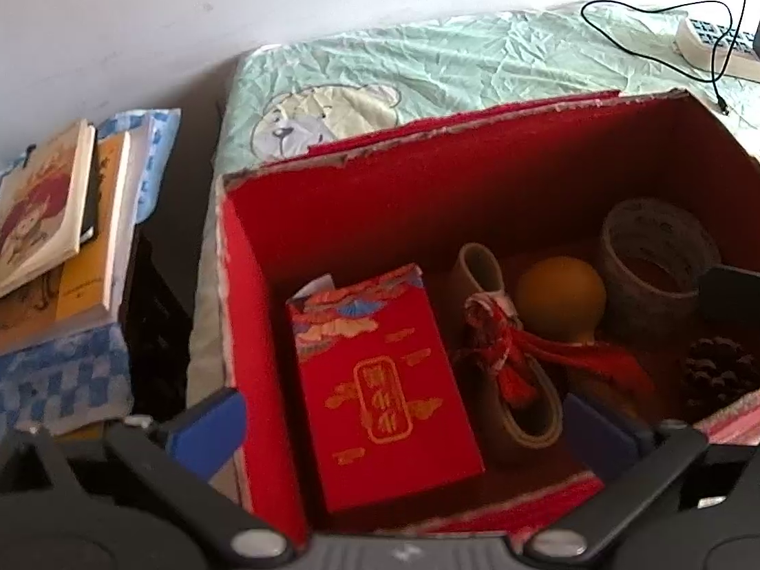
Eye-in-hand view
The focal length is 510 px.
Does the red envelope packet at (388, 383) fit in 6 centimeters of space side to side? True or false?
False.
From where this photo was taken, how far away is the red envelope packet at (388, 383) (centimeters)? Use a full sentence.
The estimated depth of the red envelope packet at (388, 383) from the camera is 26.9 centimeters.
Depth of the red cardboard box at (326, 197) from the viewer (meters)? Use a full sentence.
The red cardboard box at (326, 197) sits 0.280 meters from the camera.
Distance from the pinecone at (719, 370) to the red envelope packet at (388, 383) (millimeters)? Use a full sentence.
The straight-line distance between the red envelope packet at (388, 383) and the pinecone at (719, 370) is 193 millimeters.
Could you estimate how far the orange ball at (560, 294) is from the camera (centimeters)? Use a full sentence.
The distance between the lens and the orange ball at (560, 294) is 29.2 centimeters.
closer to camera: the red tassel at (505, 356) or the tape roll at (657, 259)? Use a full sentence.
Depth-wise, of the red tassel at (505, 356) and the tape roll at (657, 259), the nearer is the red tassel.
